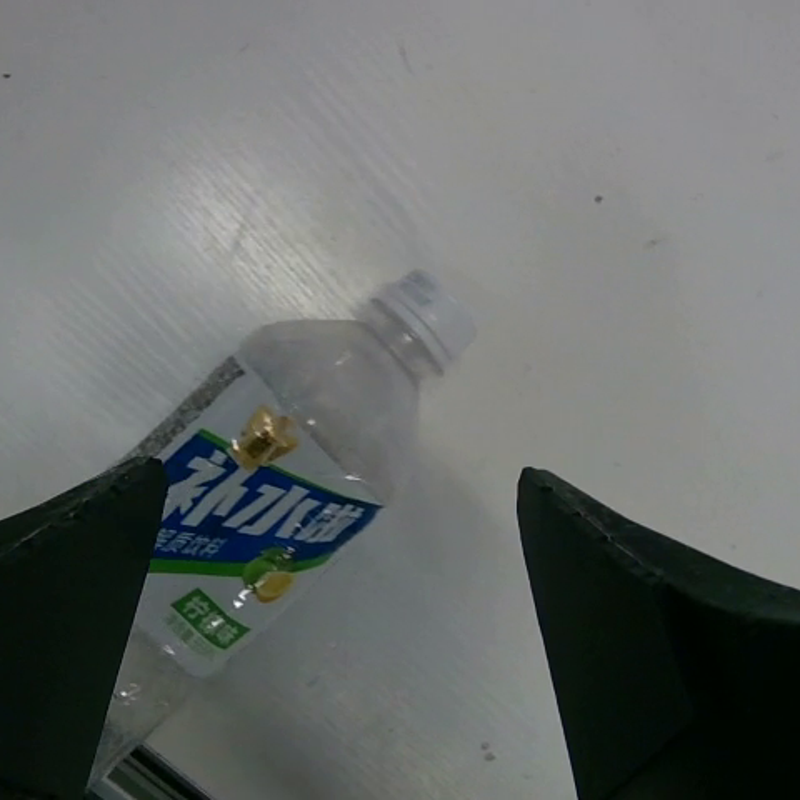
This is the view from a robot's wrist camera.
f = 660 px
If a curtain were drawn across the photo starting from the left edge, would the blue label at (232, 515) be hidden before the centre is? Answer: yes
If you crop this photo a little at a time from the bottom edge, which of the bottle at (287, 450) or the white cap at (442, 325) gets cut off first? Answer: the bottle
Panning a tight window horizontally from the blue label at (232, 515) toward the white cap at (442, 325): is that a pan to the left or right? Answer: right
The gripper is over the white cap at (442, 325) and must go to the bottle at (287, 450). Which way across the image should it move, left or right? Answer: left
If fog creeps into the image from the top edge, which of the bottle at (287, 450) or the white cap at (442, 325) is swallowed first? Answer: the white cap
